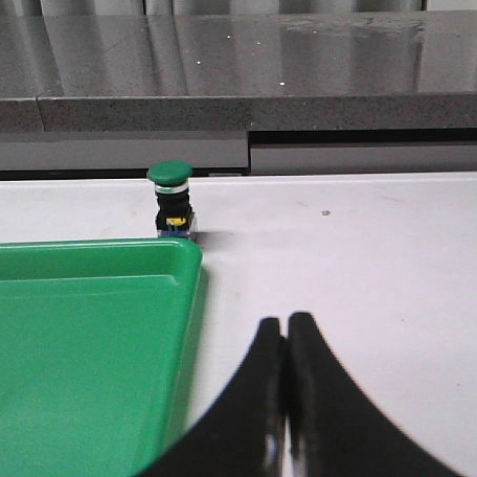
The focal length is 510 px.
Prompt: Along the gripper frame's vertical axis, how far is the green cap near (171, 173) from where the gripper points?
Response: 4.8 centimeters down

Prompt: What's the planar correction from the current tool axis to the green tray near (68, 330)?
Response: 15.8 centimeters left / 13.8 centimeters down

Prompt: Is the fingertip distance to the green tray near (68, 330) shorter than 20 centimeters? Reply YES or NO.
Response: NO

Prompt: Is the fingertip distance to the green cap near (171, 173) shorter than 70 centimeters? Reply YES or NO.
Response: YES

